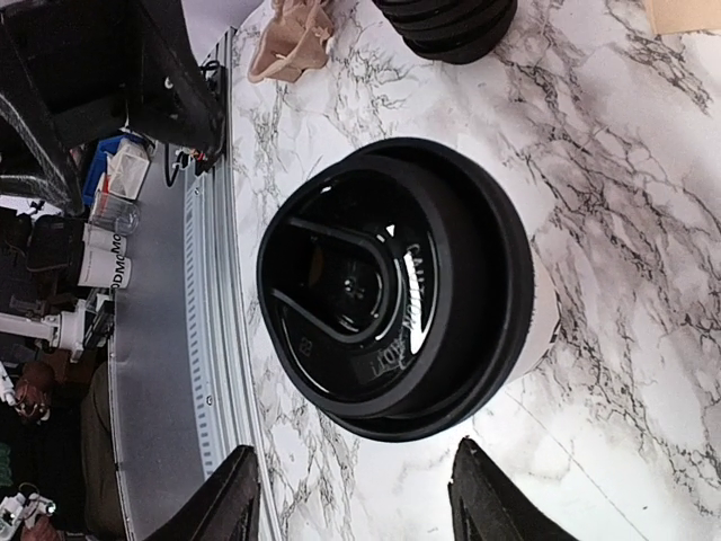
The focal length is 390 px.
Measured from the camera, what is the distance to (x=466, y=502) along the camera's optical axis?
80mm

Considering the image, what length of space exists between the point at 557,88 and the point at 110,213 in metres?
0.776

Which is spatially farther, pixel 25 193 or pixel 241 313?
pixel 241 313

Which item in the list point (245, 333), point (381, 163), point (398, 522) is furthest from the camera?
point (245, 333)

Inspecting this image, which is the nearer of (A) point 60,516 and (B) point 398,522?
(B) point 398,522

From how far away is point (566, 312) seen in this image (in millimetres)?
172

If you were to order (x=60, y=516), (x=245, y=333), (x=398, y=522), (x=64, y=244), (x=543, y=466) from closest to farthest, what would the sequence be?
(x=543, y=466), (x=398, y=522), (x=245, y=333), (x=60, y=516), (x=64, y=244)

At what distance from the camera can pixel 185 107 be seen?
0.381ft

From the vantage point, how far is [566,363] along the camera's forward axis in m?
0.167

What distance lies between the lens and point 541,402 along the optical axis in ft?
0.561

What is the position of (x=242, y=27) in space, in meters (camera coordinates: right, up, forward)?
(-0.181, 0.401, 0.548)

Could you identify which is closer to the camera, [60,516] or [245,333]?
[245,333]

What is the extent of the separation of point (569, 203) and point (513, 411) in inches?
4.42

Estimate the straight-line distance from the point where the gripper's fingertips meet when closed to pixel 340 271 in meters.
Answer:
0.053

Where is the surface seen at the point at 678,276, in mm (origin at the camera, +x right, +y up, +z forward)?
(152, -4, 136)

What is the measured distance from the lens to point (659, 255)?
5.65 inches

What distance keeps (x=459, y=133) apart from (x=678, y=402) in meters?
0.200

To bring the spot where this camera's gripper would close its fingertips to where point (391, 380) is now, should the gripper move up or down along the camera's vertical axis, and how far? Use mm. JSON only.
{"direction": "up", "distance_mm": 26}

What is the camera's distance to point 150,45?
0.114 m

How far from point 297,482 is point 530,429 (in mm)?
187

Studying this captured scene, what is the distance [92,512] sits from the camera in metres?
0.669

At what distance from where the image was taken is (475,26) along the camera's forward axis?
19.8 cm

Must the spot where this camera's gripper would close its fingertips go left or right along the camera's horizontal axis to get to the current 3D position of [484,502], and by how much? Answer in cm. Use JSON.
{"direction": "right", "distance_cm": 2.7}

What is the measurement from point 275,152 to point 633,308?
33.8cm

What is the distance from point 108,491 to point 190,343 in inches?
22.93

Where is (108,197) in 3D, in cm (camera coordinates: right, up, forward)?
(-48.3, 13.9, 66.2)

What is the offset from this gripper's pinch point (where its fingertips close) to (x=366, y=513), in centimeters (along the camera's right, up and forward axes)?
(0.9, -11.2, 13.1)
